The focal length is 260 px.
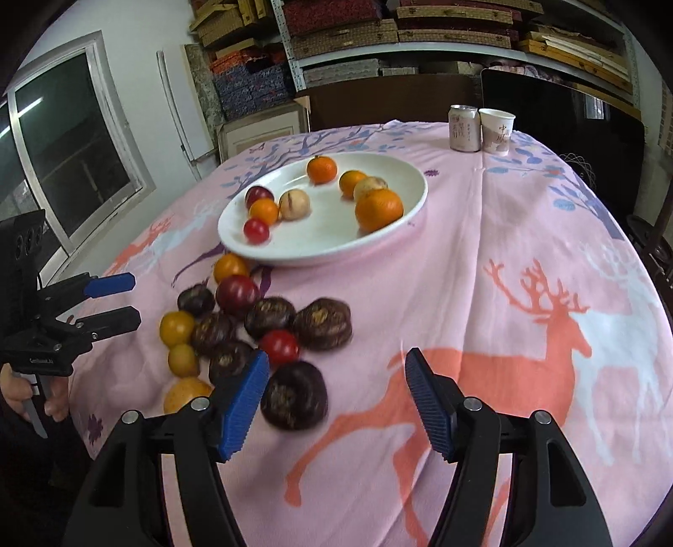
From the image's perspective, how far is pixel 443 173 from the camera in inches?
13.62

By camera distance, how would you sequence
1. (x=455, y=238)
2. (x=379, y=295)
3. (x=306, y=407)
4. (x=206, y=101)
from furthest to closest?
(x=206, y=101), (x=455, y=238), (x=379, y=295), (x=306, y=407)

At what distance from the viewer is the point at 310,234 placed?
27.9cm

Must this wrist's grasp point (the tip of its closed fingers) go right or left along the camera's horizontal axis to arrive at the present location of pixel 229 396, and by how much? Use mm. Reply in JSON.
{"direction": "left", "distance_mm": 39}

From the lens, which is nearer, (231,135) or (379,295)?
(379,295)

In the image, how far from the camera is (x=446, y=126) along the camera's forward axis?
52.2cm

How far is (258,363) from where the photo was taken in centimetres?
10.7

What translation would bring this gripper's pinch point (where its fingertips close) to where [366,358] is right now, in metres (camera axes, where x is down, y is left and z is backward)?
(0.012, -0.018, -0.041)

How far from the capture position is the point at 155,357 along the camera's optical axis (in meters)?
0.203

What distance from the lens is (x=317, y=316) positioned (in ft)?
0.589

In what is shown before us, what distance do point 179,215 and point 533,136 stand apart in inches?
51.95

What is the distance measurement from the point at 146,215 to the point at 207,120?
727 millimetres

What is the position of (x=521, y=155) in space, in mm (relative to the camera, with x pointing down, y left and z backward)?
(-248, -347, -352)

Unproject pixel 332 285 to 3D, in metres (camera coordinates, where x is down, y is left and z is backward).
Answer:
(-0.001, 0.006, -0.229)

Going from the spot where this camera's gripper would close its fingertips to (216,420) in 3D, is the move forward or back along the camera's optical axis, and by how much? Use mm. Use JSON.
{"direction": "back", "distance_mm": 62}

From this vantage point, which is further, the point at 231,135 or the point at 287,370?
the point at 231,135

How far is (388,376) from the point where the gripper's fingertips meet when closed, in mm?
46

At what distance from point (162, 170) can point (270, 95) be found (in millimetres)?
760

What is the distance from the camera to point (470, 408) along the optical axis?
69 mm

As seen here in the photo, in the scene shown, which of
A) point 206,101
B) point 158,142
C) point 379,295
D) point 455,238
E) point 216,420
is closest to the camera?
point 216,420

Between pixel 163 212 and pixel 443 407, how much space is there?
2.140 ft

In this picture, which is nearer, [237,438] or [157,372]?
[237,438]

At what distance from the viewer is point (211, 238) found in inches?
13.34

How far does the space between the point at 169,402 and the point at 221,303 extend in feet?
0.315

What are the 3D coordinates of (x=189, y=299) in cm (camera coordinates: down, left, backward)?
(1.2, 14.6, -22.5)

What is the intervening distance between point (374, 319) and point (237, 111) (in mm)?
1743

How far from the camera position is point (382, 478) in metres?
0.110
